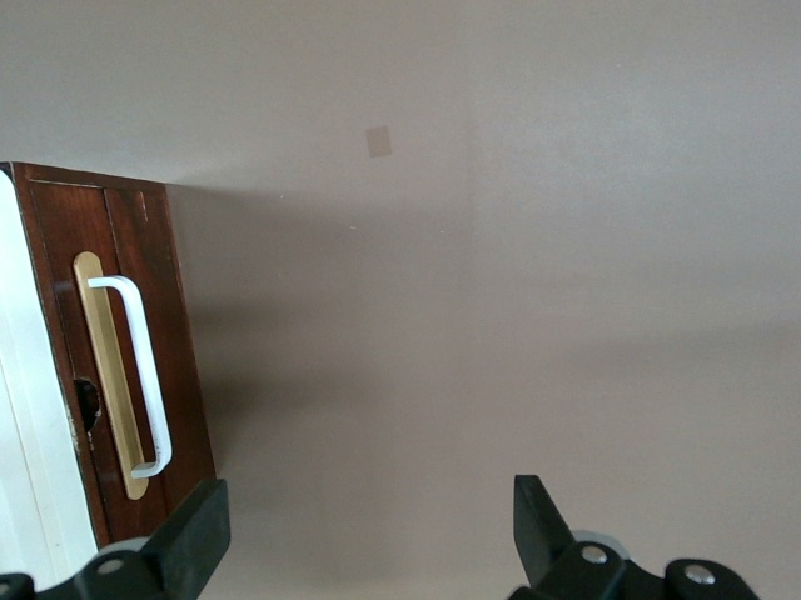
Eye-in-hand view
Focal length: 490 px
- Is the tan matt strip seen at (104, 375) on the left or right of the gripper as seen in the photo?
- left
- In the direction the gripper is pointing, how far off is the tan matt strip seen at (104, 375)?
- 21.2 cm
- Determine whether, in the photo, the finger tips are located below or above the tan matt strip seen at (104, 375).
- below
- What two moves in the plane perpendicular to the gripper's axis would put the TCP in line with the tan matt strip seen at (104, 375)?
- left: 22.1 cm and down: 3.7 cm
